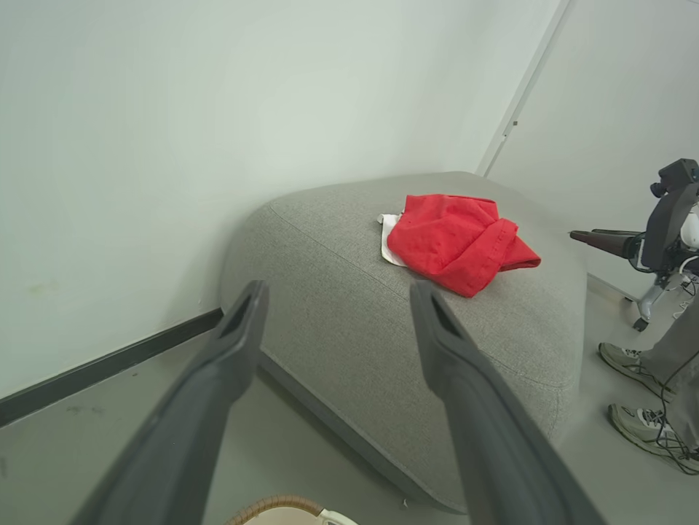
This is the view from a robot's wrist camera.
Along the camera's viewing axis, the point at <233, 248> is 60 cm out.
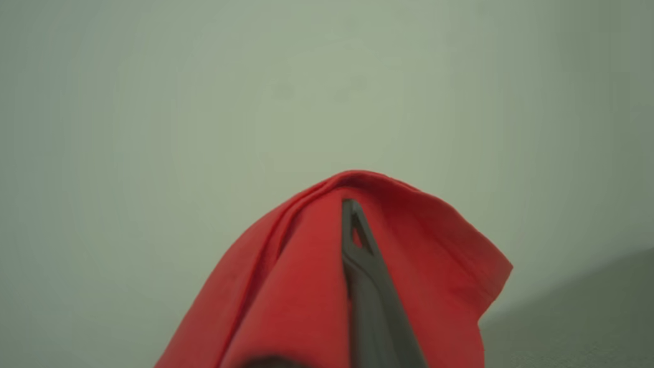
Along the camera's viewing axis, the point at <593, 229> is 64 cm out.
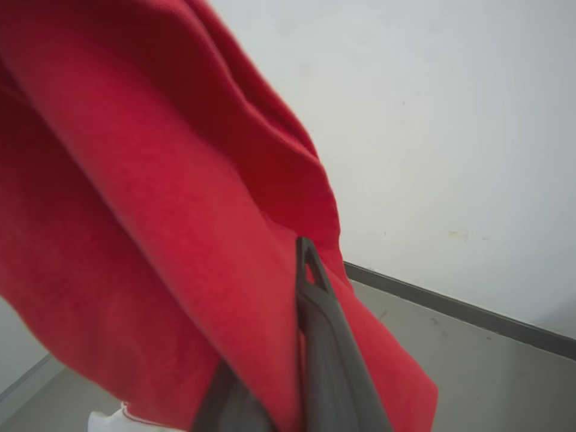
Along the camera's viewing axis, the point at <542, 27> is 31 cm out.
